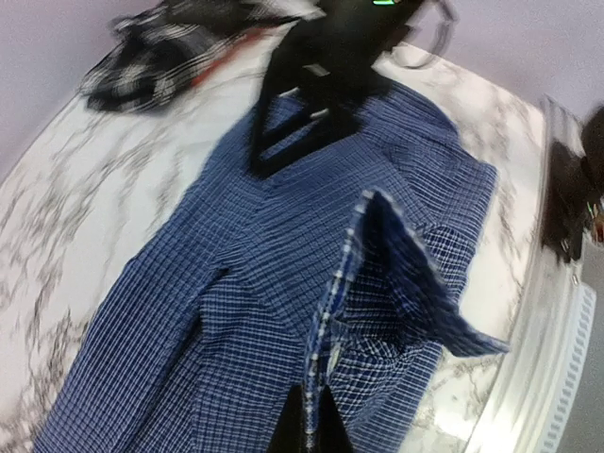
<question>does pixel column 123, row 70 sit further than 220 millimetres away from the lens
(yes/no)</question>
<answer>Yes.</answer>
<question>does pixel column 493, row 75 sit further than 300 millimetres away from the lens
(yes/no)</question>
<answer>Yes.</answer>
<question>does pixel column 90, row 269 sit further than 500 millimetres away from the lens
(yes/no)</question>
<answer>No.</answer>
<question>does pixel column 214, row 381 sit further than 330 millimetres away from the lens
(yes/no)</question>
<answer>No.</answer>
